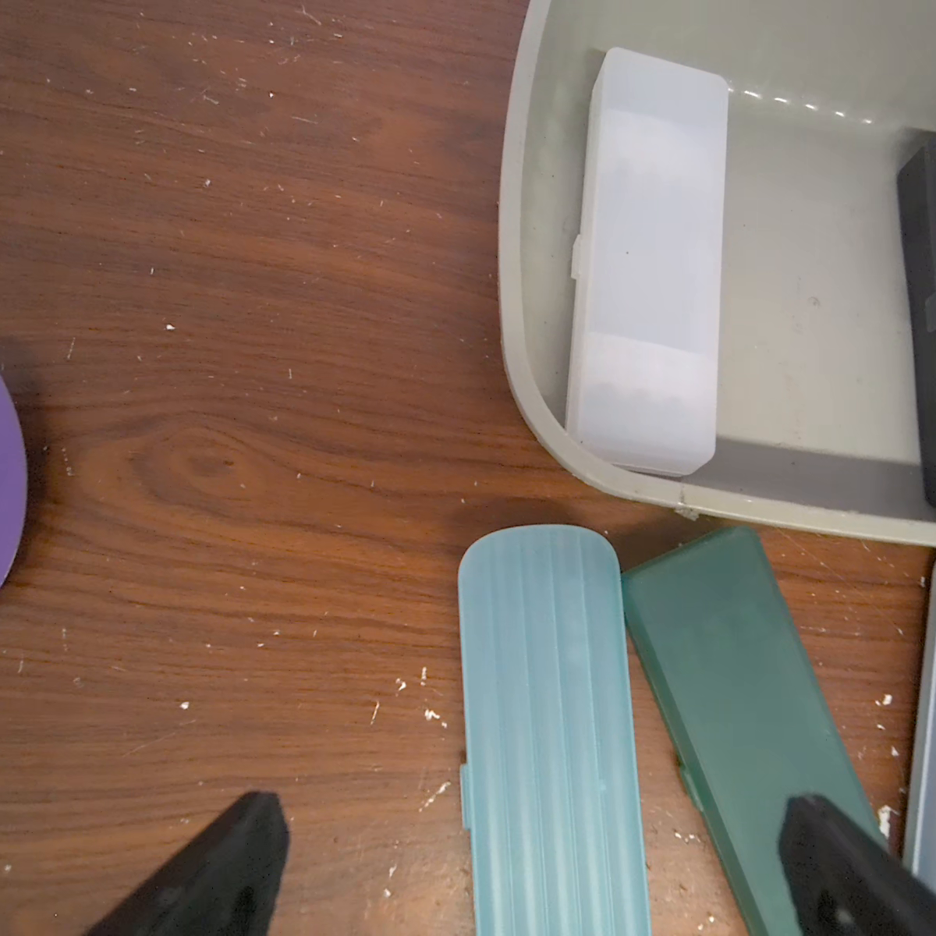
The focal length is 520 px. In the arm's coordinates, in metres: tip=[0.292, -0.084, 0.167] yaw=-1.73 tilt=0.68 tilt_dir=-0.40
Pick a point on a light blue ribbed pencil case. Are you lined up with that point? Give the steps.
Light blue ribbed pencil case: at (550, 791)
Going straight down, the gripper lands at: (473, 679)
Error right in the image ≈ 0.033 m
Error up in the image ≈ -0.044 m
Image right, in the arm's axes = (cos(yaw), sin(yaw)) = (cos(-1.73), sin(-1.73)) = (-0.159, -0.987)
Image up, in the arm's axes = (-sin(yaw), cos(yaw)) = (0.987, -0.159)
Move = error right · image right + error up · image up = 0.033 · (-0.159, -0.987) + (-0.044) · (0.987, -0.159) = (-0.049, -0.026) m
New position = tip + move = (0.292, -0.084) + (-0.049, -0.026) = (0.243, -0.110) m
Distance to move = √((-0.049)² + (-0.026)²) = 0.055 m
Lined up (within 0.02 m)? 0.055 ≥ 0.02, so no
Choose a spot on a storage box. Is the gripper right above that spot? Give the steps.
Storage box: at (852, 76)
Going straight down, the gripper lands at: (473, 679)
Error right in the image ≈ 0.210 m
Error up in the image ≈ 0.309 m
Image right, in the arm's axes = (cos(yaw), sin(yaw)) = (cos(-1.73), sin(-1.73)) = (-0.159, -0.987)
Image up, in the arm's axes = (-sin(yaw), cos(yaw)) = (0.987, -0.159)
Move = error right · image right + error up · image up = 0.210 · (-0.159, -0.987) + 0.309 · (0.987, -0.159) = (0.272, -0.256) m
New position = tip + move = (0.292, -0.084) + (0.272, -0.256) = (0.564, -0.340) m
Distance to move = √(0.272² + (-0.256)²) = 0.374 m
Lined up (within 0.02 m)? 0.374 ≥ 0.02, so no
